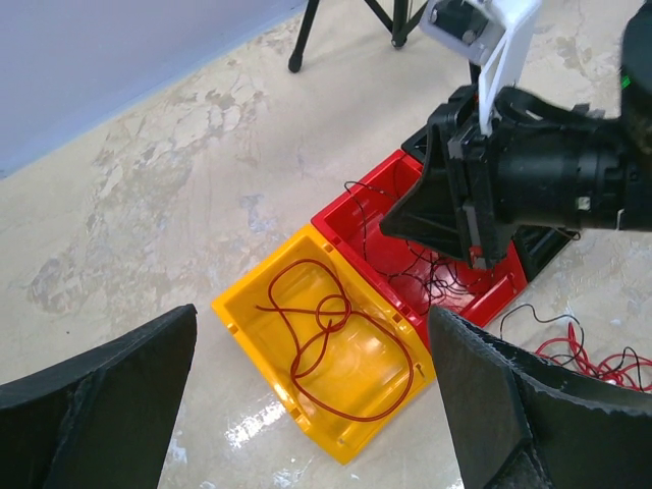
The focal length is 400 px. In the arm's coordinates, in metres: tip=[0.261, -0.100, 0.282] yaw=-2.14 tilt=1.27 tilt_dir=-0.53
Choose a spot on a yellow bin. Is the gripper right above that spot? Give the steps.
Yellow bin: at (361, 376)
Spot straight below the gripper: (355, 384)
Error right in the picture ≈ 0.006 m
Error up in the picture ≈ 0.007 m
Picture right, in the arm's axes = (cos(yaw), sin(yaw)) = (cos(-2.14), sin(-2.14)) = (-0.539, -0.842)
Picture up, in the arm's axes = (-sin(yaw), cos(yaw)) = (0.842, -0.539)
Move = error right * picture right + error up * picture up = 0.006 * (-0.539, -0.842) + 0.007 * (0.842, -0.539) = (0.003, -0.009) m
New position = tip + move = (0.261, -0.100) + (0.003, -0.009) = (0.264, -0.109) m
Distance to move = sqrt(0.003^2 + (-0.009)^2) = 0.009 m
Lined up (within 0.02 m)? 0.009 < 0.02, so yes
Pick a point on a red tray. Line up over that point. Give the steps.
Red tray: at (397, 175)
Spot straight below the gripper: (355, 384)
Error right in the picture ≈ 0.055 m
Error up in the picture ≈ 0.201 m
Picture right, in the arm's axes = (cos(yaw), sin(yaw)) = (cos(-2.14), sin(-2.14)) = (-0.539, -0.842)
Picture up, in the arm's axes = (-sin(yaw), cos(yaw)) = (0.842, -0.539)
Move = error right * picture right + error up * picture up = 0.055 * (-0.539, -0.842) + 0.201 * (0.842, -0.539) = (0.140, -0.155) m
New position = tip + move = (0.261, -0.100) + (0.140, -0.155) = (0.401, -0.255) m
Distance to move = sqrt(0.140^2 + (-0.155)^2) = 0.209 m
Lined up before the move (within 0.02 m)? 0.209 >= 0.02, so no
